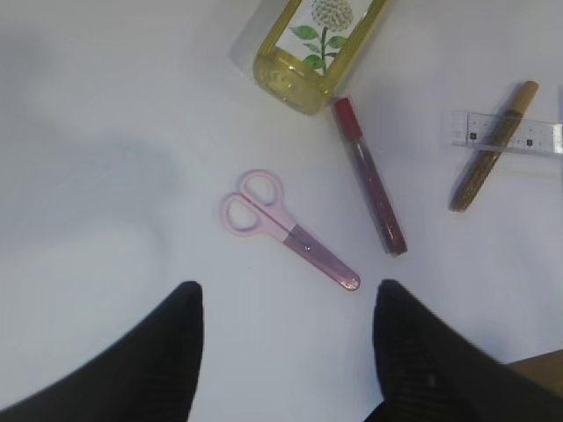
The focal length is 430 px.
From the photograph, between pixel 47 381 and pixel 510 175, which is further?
pixel 510 175

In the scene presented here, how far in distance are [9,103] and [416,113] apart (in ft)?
1.01

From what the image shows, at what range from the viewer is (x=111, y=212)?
12.41 inches

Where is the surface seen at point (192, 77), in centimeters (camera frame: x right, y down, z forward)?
(-6.9, -9.1, 33.2)

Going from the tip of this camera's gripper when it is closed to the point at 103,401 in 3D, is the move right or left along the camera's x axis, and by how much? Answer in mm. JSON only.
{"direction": "left", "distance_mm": 29}

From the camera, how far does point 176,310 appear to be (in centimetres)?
9.9

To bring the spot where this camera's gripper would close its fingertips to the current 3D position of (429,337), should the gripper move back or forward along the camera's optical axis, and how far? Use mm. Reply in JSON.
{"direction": "back", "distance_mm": 33}

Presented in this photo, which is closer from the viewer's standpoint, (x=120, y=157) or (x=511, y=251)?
(x=120, y=157)

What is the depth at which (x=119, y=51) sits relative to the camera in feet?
1.07

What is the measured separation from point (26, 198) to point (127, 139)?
3.13 inches

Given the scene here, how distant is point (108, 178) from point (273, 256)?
13.4 cm

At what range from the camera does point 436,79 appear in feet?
1.19

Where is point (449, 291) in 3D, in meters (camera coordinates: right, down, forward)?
(0.134, 0.076, 0.351)

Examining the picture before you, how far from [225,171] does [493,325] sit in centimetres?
24.9

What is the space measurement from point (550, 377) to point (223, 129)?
334mm

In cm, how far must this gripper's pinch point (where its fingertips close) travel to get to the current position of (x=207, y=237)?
21.2

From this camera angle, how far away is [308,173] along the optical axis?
34.0cm

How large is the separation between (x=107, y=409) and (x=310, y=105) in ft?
0.90

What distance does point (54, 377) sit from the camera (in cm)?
30.1

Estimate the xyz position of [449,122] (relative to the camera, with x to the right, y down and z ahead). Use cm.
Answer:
(13.9, -6.2, 36.2)

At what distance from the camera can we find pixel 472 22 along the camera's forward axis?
373 mm

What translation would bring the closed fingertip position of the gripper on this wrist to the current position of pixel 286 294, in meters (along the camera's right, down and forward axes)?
(0.001, 0.042, 0.210)

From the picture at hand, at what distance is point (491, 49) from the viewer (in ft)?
1.23

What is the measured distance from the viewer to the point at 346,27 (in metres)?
0.29
